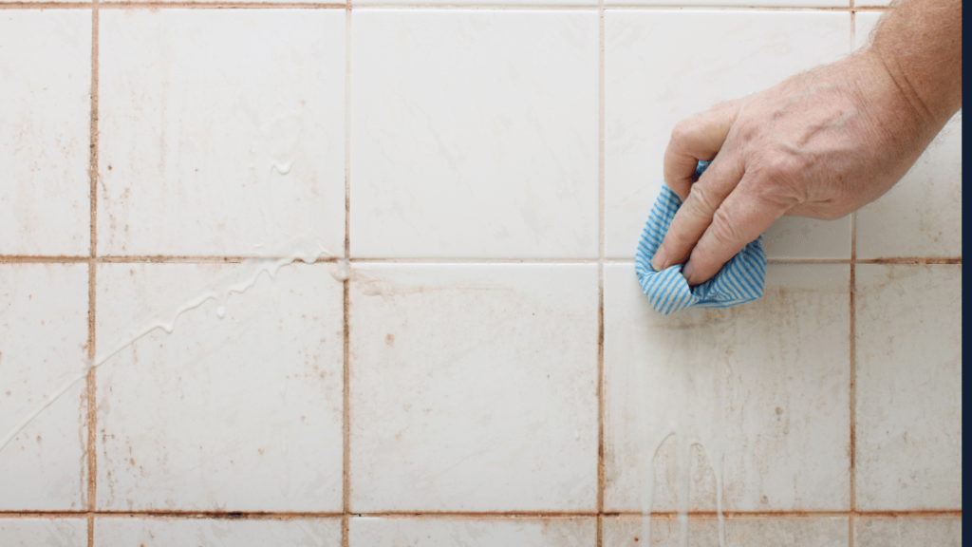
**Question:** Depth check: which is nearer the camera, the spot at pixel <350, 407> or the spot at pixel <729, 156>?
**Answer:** The spot at pixel <729, 156>

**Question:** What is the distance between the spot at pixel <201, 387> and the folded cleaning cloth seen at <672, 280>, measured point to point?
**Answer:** About 29.0 cm

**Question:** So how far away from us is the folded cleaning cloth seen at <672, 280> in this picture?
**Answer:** About 34.3 cm

